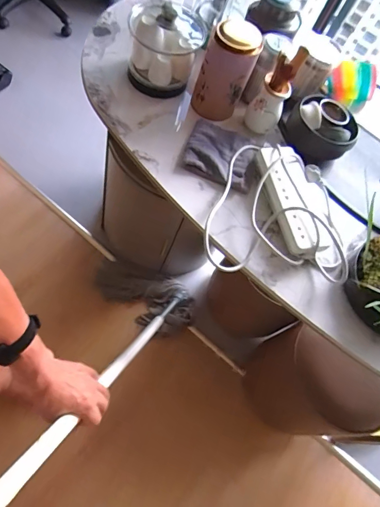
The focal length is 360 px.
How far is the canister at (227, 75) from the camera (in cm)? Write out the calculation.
Opposite edges: (246, 20), (202, 117)
Real span ≈ 22.5 cm
Apparent span = √((246 - 202)² + (117 - 20)²) = 107 px
Depth = focal length × real span / apparent span = 360 × 22.5 / 107 = 75.7 cm
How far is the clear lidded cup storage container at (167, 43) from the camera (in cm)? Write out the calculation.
Opposite edges: (166, 0), (166, 98)
Real span ≈ 21.2 cm
Apparent span = 98 - 0 = 98 px
Depth = focal length × real span / apparent span = 360 × 21.2 / 98 = 77.9 cm
